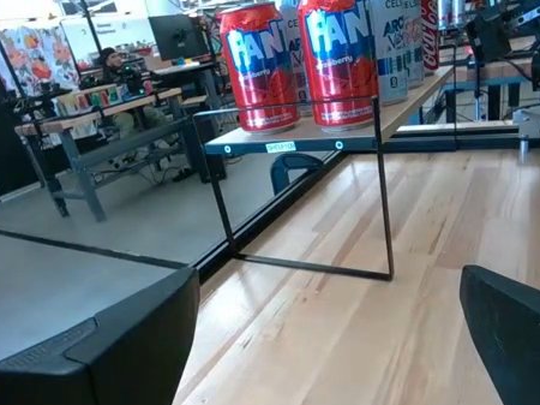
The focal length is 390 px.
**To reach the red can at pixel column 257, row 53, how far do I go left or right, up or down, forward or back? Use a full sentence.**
The displacement from the fingertips to the red can at pixel column 257, row 53 in the end-effector frame is 4.8cm to the left, 7.8cm up and 30.6cm forward.

